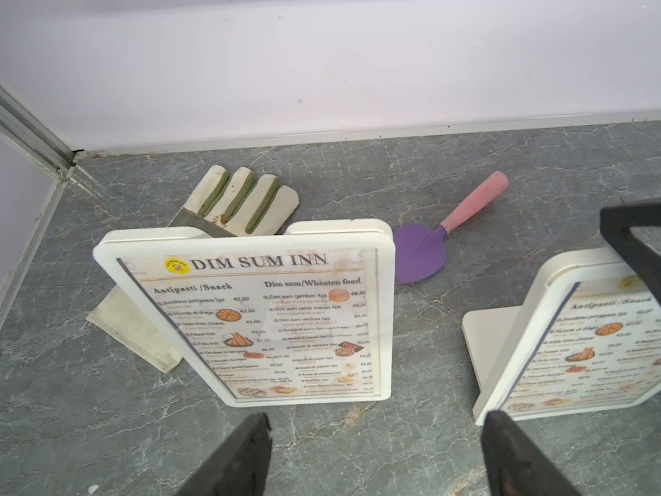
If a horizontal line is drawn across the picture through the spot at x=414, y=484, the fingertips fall above it.
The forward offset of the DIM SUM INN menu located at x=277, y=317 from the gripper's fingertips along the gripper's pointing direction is 11.4 centimeters.
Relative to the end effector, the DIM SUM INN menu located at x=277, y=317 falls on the left.
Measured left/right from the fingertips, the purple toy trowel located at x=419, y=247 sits 6.5 centimeters right.
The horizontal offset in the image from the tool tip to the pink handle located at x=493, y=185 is 16.2 centimeters right.
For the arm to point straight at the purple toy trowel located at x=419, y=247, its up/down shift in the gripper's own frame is 8.7 centimeters down.
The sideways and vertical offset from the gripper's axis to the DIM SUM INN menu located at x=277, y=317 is 6.4 centimeters left and 4.7 centimeters down.
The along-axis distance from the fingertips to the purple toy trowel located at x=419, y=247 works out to 30.1 centimeters.
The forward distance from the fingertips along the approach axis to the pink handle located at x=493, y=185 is 33.8 centimeters.
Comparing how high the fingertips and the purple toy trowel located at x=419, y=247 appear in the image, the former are lower.
